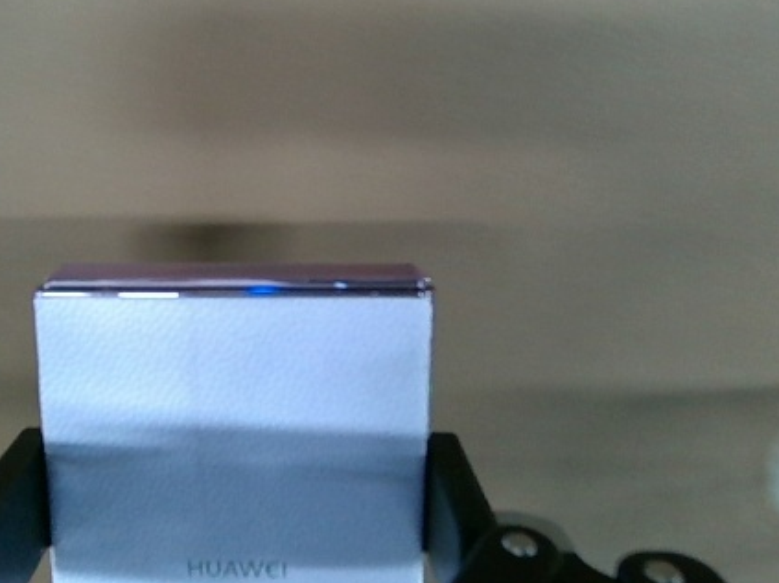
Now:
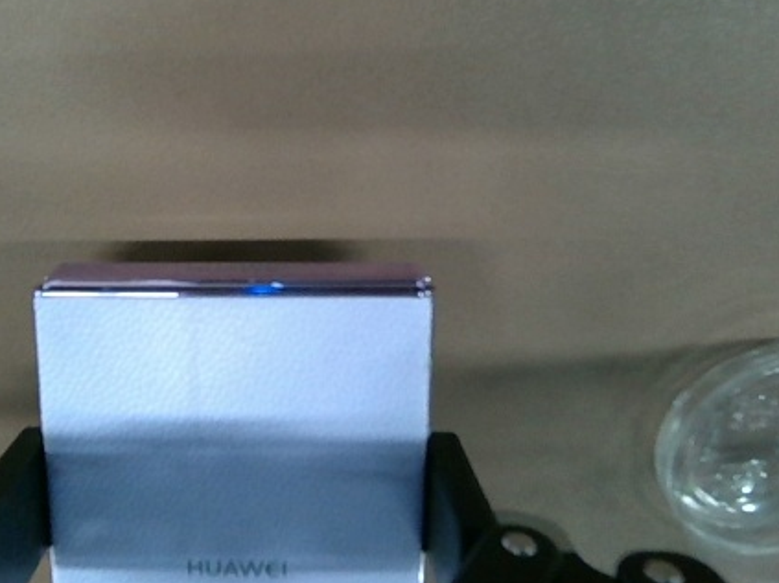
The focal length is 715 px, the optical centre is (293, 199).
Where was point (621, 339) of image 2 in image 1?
[754, 373]
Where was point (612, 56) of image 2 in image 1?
[772, 156]
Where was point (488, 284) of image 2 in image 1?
[659, 328]
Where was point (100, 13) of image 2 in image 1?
[397, 110]
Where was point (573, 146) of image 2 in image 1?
[736, 223]
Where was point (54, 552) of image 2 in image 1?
moved
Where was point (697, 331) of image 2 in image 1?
out of view
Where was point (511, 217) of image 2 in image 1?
[683, 276]
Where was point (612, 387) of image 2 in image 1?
[742, 411]
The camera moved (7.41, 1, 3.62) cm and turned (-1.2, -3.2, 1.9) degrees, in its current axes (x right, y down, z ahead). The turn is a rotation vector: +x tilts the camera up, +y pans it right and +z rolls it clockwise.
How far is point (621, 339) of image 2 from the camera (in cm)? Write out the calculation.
In image 1: (754, 373)
Lens distortion: small
Without the rotation = (754, 373) rotated by (1.2, 3.2, -1.9) degrees = (816, 347)
Disparity in x = 816 - 621 = 195 px
Pixels from centre = 816 - 293 = 523 px
Depth = (focal length * move right - pixels from centre * move ahead) / disparity = (715 * 7.41 - 523 * 3.62) / 195 = (5298.15 - 1893.26) / 195 = 3404.89 / 195 = 17.5 cm
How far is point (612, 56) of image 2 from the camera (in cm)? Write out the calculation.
In image 1: (772, 156)
Lens distortion: small
Without the rotation = (772, 156) rotated by (1.2, 3.2, -1.9) degrees = (831, 122)
Disparity in x = 831 - 612 = 219 px
Pixels from centre = 831 - 293 = 538 px
Depth = (focal length * move right - pixels from centre * move ahead) / disparity = (715 * 7.41 - 538 * 3.62) / 219 = (5298.15 - 1947.56) / 219 = 3350.59 / 219 = 15.3 cm
